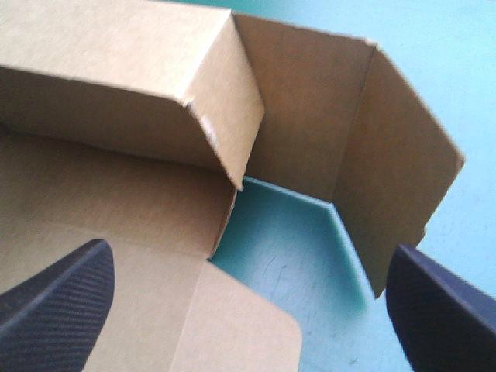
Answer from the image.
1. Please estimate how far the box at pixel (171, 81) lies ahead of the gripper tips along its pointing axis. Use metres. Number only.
0.133
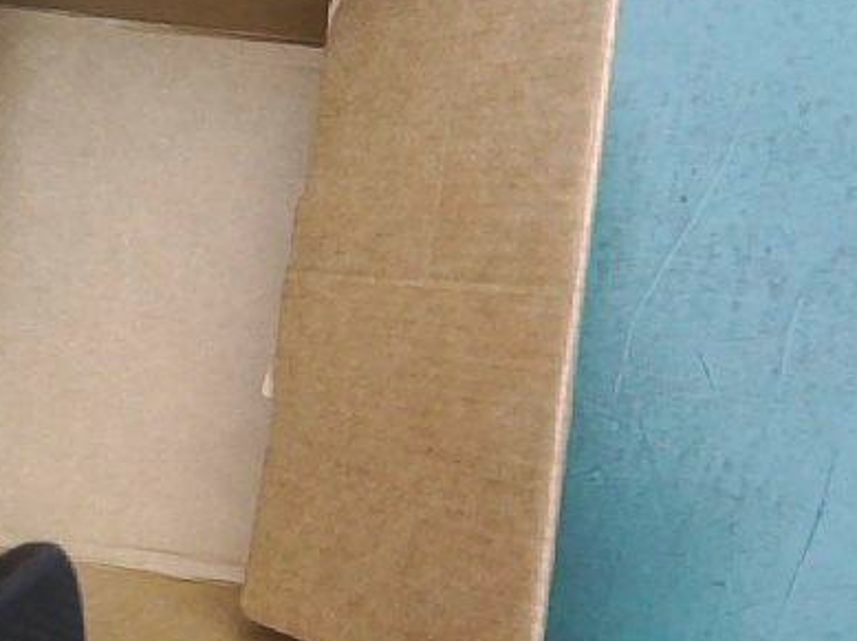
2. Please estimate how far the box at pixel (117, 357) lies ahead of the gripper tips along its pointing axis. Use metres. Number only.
0.228
